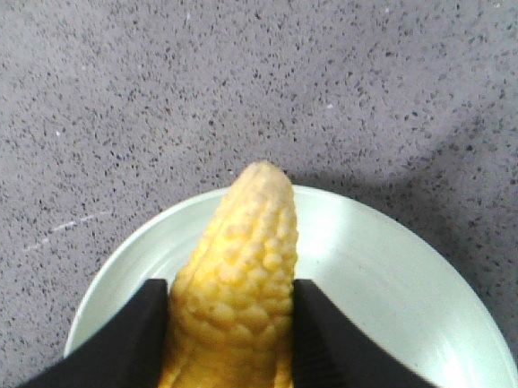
<question>Is my end effector aligned on the white round ceramic plate inside 30 millimetres? True or false?</question>
<answer>False.</answer>
<question>Given the gripper's current pointing direction, how far ahead of the fingertips is the white round ceramic plate, in millimetres?</question>
<answer>68 millimetres.</answer>
